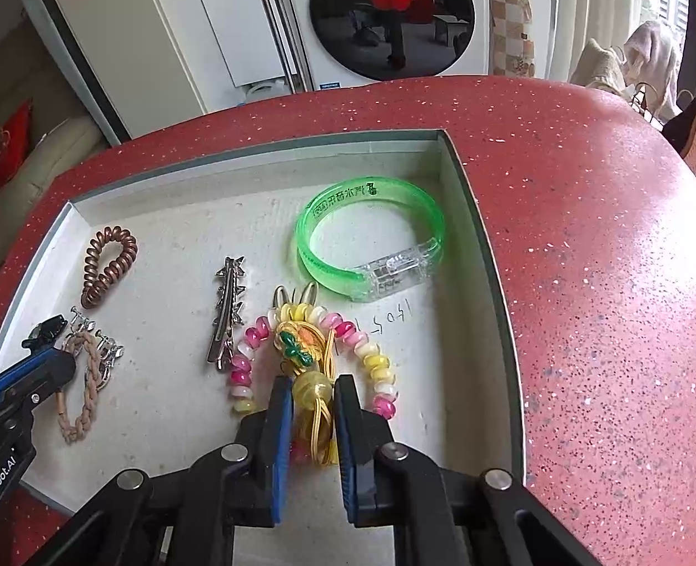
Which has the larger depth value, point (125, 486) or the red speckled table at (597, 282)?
the red speckled table at (597, 282)
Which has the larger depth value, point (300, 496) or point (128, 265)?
point (128, 265)
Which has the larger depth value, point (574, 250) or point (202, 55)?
point (202, 55)
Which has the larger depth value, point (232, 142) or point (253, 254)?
point (232, 142)
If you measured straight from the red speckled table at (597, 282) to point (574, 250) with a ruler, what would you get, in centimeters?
approximately 2.3 centimeters
